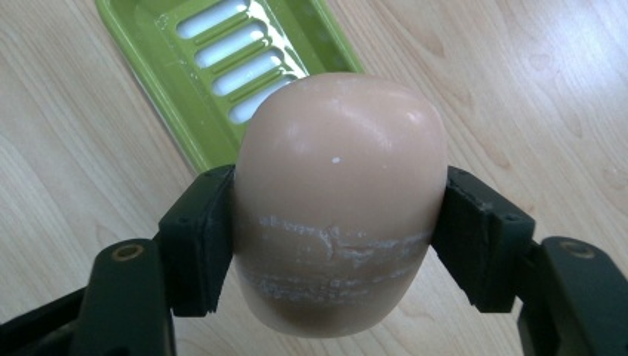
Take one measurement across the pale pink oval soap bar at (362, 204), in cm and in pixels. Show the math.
Real size ≈ 5.4 cm
Edge pixels: (234, 204), (439, 204)
Size in the image = 439 − 234 = 205 px
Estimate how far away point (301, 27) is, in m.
0.178
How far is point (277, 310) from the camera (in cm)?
8.8
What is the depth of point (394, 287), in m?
0.086
